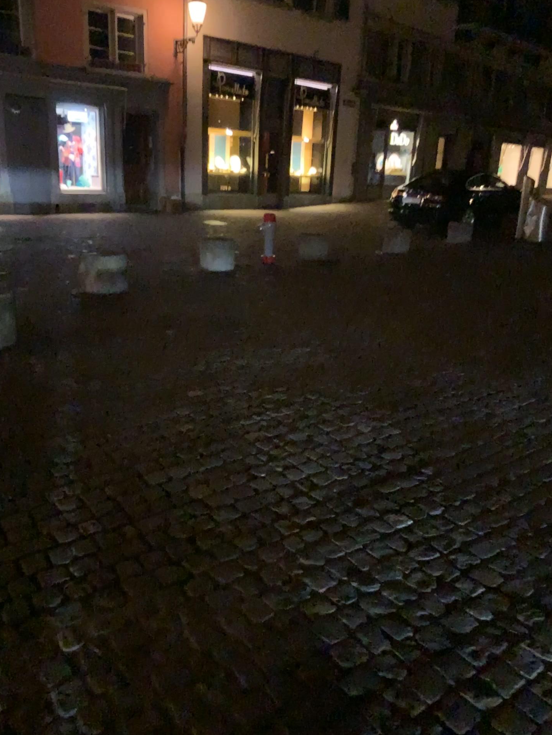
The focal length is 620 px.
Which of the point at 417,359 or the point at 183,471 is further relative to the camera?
the point at 417,359

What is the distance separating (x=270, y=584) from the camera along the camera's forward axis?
2.04 m

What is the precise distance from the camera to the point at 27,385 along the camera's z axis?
3.71 metres

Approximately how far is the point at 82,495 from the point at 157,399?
105 cm

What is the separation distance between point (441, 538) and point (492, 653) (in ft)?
1.85

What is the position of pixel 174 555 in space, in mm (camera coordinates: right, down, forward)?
(-354, 660, 2172)

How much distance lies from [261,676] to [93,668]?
1.50 ft

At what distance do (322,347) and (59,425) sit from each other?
207 centimetres

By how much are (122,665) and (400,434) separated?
1.86 meters

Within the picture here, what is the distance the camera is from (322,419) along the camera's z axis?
3307 millimetres

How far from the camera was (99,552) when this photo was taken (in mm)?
2173

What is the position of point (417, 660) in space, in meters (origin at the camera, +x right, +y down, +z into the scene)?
(0.40, 0.82, 1.75)

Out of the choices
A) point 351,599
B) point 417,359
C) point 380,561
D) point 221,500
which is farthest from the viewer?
point 417,359

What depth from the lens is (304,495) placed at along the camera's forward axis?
2585 millimetres

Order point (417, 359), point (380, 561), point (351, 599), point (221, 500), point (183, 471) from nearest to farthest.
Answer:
1. point (351, 599)
2. point (380, 561)
3. point (221, 500)
4. point (183, 471)
5. point (417, 359)

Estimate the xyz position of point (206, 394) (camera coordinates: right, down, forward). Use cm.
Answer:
(-41, 15, 362)

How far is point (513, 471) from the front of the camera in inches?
111

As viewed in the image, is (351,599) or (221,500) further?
(221,500)

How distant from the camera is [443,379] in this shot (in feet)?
13.0

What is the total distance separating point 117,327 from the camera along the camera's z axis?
16.1 feet

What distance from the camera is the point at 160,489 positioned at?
8.50ft

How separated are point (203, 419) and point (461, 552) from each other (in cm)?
152
